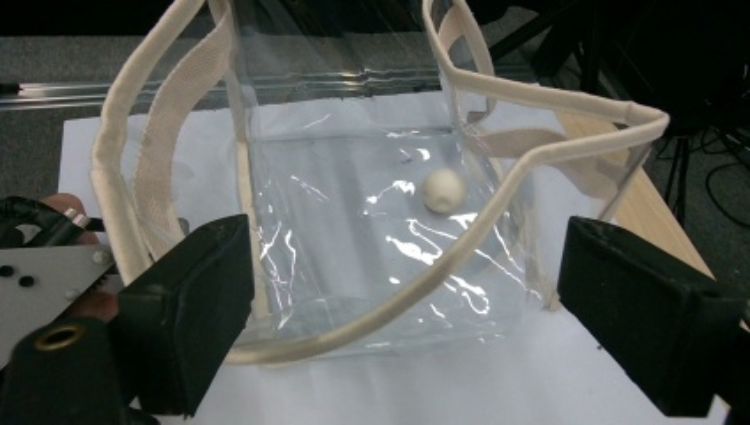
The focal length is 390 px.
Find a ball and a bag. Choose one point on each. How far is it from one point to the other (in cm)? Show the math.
Ball: at (443, 190), depth ≈ 37.0 cm
Bag: at (354, 257), depth ≈ 32.7 cm
Difference across the image ≈ 10.2 cm
Depth difference = 37.0 − 32.7 = 4.3 cm
Total distance = √(difference across the image² + depth difference²) = √(10.2² + 4.3²) = 11.1 cm
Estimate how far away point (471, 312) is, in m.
0.32
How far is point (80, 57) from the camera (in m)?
1.16
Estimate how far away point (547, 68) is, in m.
1.41
